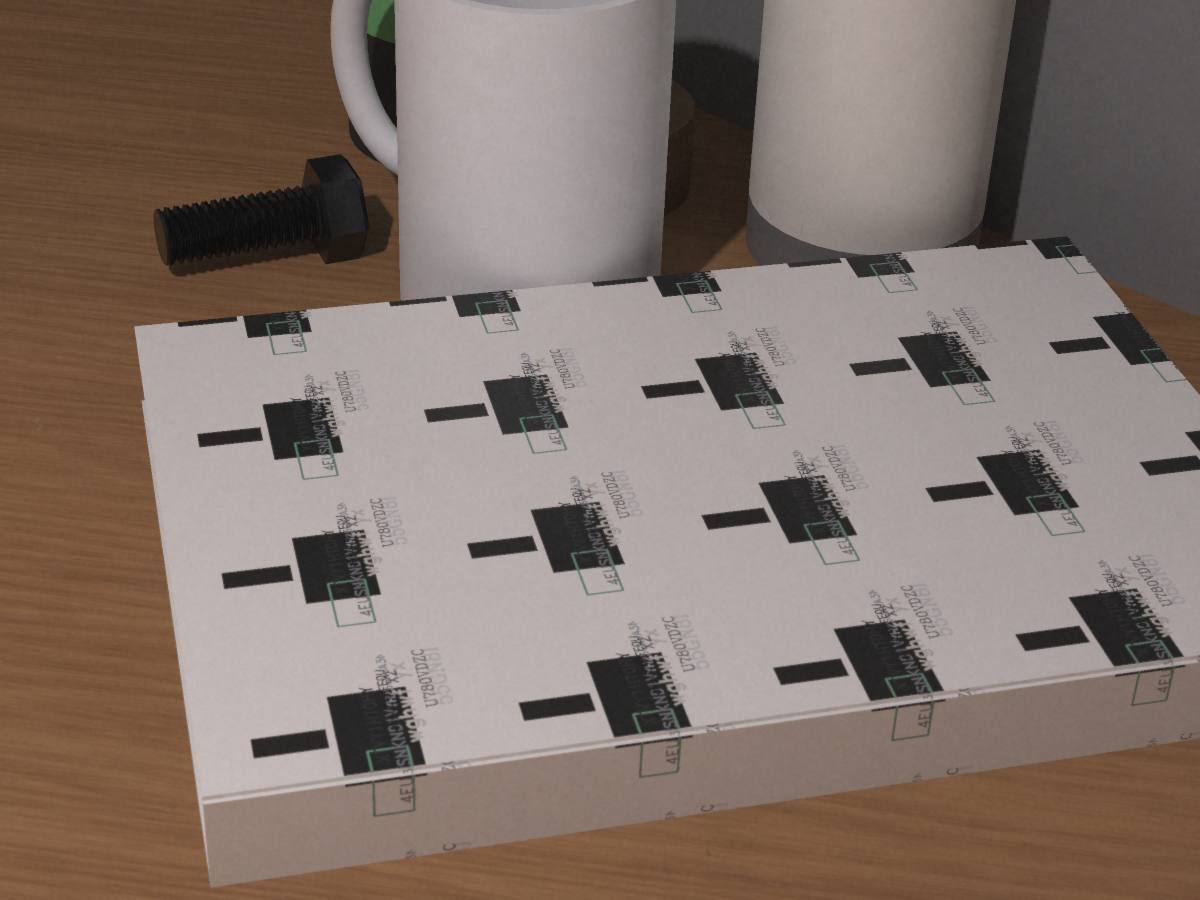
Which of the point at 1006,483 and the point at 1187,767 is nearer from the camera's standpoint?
the point at 1187,767

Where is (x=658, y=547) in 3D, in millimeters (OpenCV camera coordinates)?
(12, 21, 475)

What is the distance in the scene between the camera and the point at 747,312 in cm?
55.5

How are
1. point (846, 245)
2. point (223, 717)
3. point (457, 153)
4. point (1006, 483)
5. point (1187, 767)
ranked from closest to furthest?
point (223, 717)
point (1187, 767)
point (1006, 483)
point (457, 153)
point (846, 245)

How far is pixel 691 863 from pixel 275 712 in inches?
3.34

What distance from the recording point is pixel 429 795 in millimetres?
421

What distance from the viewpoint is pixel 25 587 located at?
19.40 inches

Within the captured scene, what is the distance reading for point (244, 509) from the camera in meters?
0.48

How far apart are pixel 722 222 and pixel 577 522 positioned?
0.18 meters

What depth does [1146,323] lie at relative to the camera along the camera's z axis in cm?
60.1

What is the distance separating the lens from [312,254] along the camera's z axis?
2.020 feet

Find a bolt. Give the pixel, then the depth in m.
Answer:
(273, 218), 0.598 m

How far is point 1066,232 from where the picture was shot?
62.2cm

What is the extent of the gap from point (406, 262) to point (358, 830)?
0.660 feet

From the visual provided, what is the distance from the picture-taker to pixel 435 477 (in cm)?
49.3

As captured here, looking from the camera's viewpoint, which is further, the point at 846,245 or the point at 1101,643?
the point at 846,245

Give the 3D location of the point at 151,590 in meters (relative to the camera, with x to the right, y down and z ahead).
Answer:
(-0.099, 0.031, 0.493)

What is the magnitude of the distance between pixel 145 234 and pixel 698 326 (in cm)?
16.9
